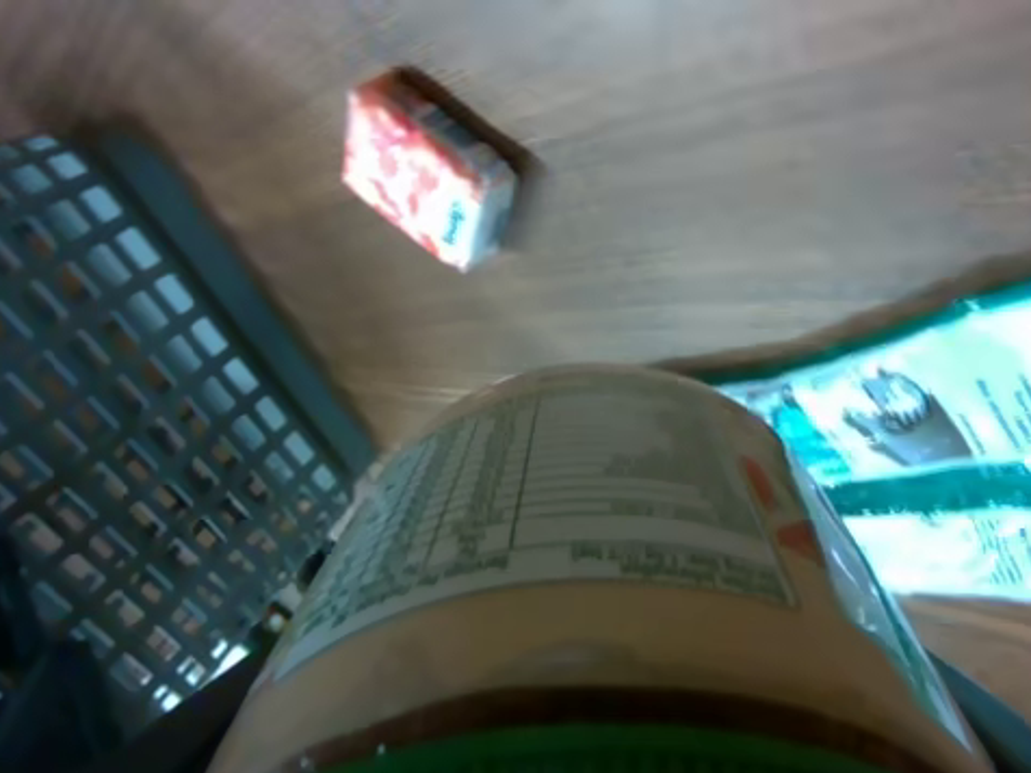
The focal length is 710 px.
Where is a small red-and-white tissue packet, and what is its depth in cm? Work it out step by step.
Position in the image: (427, 174)
Edges: (349, 111), (502, 232)
Apparent span = sqrt((502 - 349)^2 + (232 - 111)^2) = 195 px
Physical span ≈ 7.9 cm
Depth = focal length * physical span / apparent span = 710 * 7.9 / 195 = 28.8 cm
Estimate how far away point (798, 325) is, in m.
0.264
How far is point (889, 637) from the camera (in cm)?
6.9
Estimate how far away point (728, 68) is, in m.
0.215
